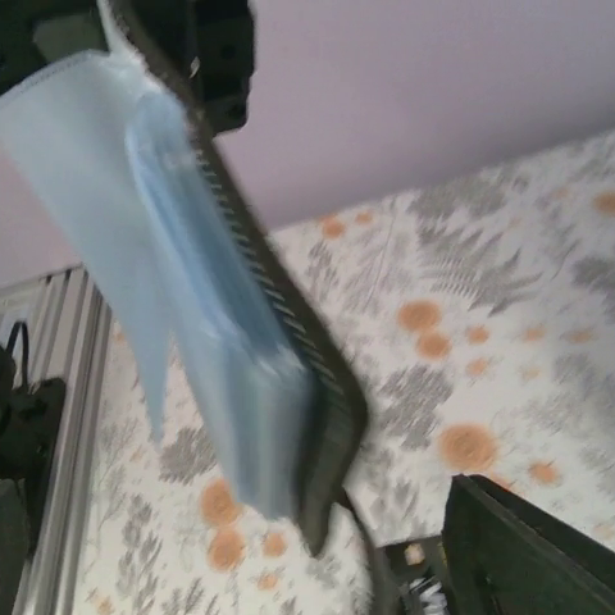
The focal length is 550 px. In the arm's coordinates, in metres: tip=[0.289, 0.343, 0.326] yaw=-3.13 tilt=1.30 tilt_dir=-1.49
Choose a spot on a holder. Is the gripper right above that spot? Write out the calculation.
Holder: pixel (247, 346)
Spot straight below the gripper: below the picture
Error right in the picture ≈ 0.009 m
Error up in the picture ≈ 0.013 m
Picture right, in the arm's axes = (cos(yaw), sin(yaw)) = (cos(-3.13), sin(-3.13)) = (-1.000, -0.012)
Picture up, in the arm's axes = (-sin(yaw), cos(yaw)) = (0.012, -1.000)
Move = error right × picture right + error up × picture up = 0.009 × (-1.000, -0.012) + 0.013 × (0.012, -1.000) = (-0.009, -0.013) m
New position = tip + move = (0.289, 0.343) + (-0.009, -0.013) = (0.280, 0.330) m
Distance to move = √((-0.009)² + (-0.013)²) = 0.016 m
Lined up (within 0.02 m)? 0.016 < 0.02, so yes
